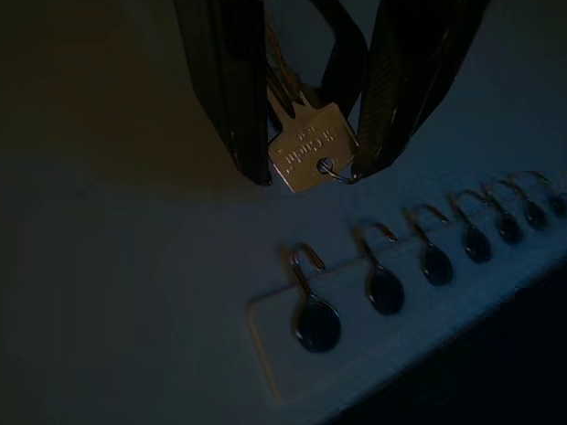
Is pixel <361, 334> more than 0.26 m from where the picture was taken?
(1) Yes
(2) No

2

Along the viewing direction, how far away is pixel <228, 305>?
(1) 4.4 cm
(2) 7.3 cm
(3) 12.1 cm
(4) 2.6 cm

3

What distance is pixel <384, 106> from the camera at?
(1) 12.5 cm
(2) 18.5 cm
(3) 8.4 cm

3

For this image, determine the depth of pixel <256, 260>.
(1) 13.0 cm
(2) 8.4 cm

1

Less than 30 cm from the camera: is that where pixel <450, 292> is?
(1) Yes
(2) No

1

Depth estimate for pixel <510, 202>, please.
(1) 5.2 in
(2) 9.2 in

2

